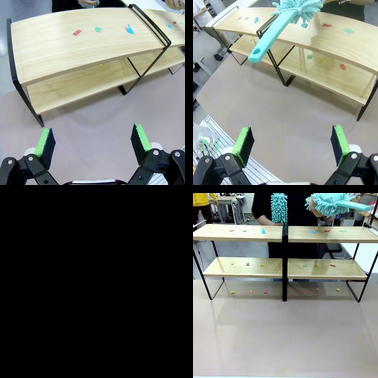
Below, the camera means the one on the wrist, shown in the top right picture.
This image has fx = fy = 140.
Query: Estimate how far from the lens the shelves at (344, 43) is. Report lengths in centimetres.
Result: Approximately 34.7 centimetres.
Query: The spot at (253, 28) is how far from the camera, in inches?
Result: I'd say 20.0 inches.
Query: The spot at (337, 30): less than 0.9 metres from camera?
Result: yep
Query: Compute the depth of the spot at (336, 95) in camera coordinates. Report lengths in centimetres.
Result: I'd say 64.0 centimetres.
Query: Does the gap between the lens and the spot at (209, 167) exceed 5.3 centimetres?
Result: yep
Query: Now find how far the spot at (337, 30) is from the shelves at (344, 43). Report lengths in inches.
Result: Just about 2.4 inches.
